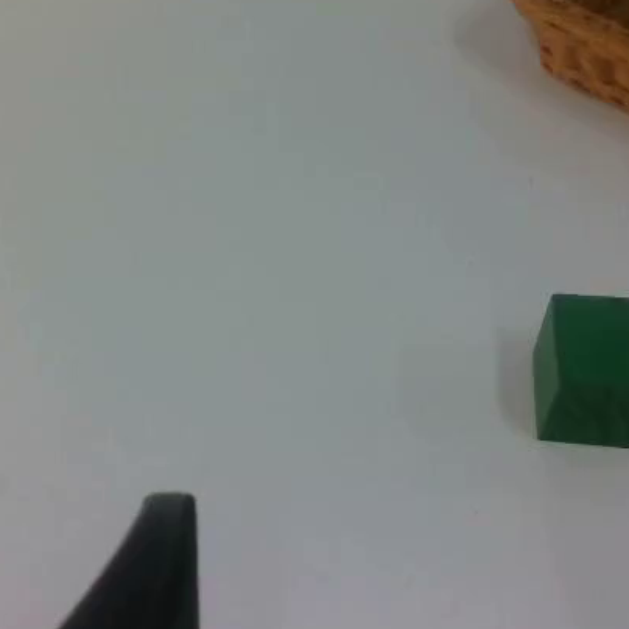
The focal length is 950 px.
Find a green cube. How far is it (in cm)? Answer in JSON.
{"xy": [603, 369], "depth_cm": 40.9}
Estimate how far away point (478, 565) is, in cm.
40.7
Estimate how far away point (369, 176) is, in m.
0.56
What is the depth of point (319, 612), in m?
0.40
